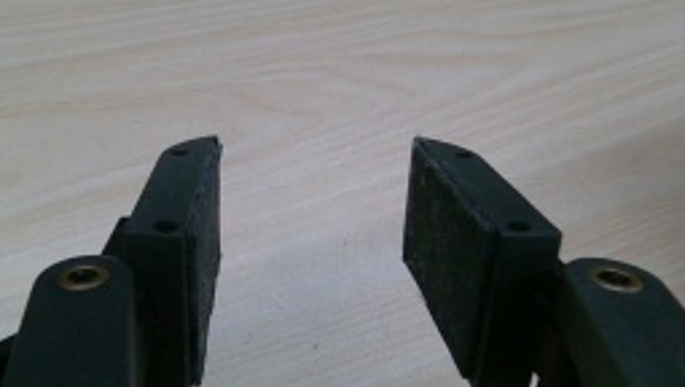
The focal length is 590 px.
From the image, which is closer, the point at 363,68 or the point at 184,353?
the point at 184,353

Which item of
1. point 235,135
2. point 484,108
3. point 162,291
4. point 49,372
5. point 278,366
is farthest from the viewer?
point 484,108

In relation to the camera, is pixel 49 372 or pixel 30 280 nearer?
pixel 49 372

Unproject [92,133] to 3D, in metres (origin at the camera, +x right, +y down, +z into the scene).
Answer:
(-0.085, -0.021, 0.190)

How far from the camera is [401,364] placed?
16.1 centimetres

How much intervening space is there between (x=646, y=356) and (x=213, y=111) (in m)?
0.167

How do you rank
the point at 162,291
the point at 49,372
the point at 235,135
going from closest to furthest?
the point at 49,372 < the point at 162,291 < the point at 235,135

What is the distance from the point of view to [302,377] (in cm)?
15.4

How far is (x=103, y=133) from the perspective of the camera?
0.626 ft

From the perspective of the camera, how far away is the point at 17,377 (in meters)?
0.055

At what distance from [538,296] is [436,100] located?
5.92 inches

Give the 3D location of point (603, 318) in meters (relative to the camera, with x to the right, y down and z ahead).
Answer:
(0.029, 0.014, 0.070)

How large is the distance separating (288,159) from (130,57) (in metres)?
0.076

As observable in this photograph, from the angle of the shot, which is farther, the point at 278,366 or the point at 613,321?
the point at 278,366

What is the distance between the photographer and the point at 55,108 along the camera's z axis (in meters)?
0.194

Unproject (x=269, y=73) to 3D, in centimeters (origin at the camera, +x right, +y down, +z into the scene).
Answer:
(-2.8, -4.6, 22.0)

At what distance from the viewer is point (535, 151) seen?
0.217 metres

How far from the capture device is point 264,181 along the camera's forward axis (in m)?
0.190

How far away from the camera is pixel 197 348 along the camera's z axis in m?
0.084

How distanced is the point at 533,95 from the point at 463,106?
3.0 centimetres

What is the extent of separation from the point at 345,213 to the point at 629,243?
9.3 cm

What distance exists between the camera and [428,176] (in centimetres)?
10.4

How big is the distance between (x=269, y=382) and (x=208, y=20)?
15.1 cm
